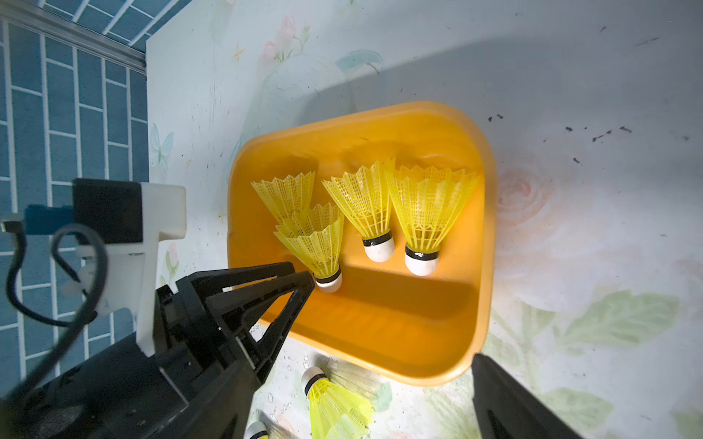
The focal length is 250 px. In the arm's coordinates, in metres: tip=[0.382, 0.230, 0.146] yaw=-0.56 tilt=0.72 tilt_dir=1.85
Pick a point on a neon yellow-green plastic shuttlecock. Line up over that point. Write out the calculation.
Neon yellow-green plastic shuttlecock: at (286, 194)
Where the gripper would land: (443, 292)
Gap right in the picture ≈ -0.145 m
Gap up in the picture ≈ 0.080 m
Picture right, in the arm's axes = (cos(yaw), sin(yaw)) = (cos(-0.56), sin(-0.56)) = (0.847, -0.531)
Picture up, in the arm's axes = (-sin(yaw), cos(yaw)) = (0.531, 0.847)
Move = gap right × picture right + gap up × picture up = -0.145 × (0.847, -0.531) + 0.080 × (0.531, 0.847) = (-0.080, 0.145) m
Target = tip + move = (0.382, 0.230) + (-0.080, 0.145) = (0.302, 0.375) m
Length of the move = √((-0.080)² + 0.145²) = 0.166 m
Lined up before moving (within 0.02 m)? 0.166 ≥ 0.02, so no
